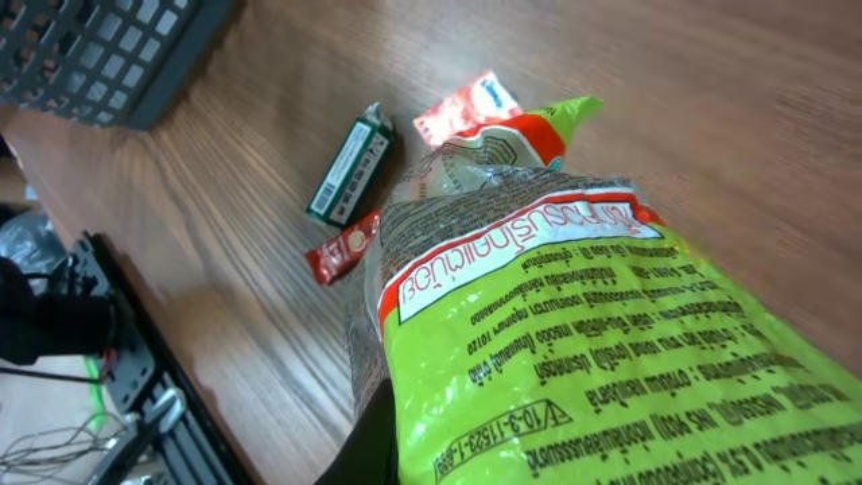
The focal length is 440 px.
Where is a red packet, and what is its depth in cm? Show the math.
Pixel: (465, 111)
Edges: (424, 143), (506, 90)
Apparent span = √((506 - 424)² + (143 - 90)²) = 98 px
Physical span ≈ 7.8 cm
Distance from the camera = focal length · physical span / apparent span = 440 · 7.8 / 98 = 35.0 cm
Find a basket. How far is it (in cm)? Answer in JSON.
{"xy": [94, 47], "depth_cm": 45.1}
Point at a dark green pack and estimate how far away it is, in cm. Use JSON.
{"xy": [348, 167], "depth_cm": 35.9}
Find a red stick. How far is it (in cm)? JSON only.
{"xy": [338, 249], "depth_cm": 37.6}
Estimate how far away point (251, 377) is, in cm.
40.0
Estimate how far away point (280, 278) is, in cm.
40.9
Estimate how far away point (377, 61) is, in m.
0.41
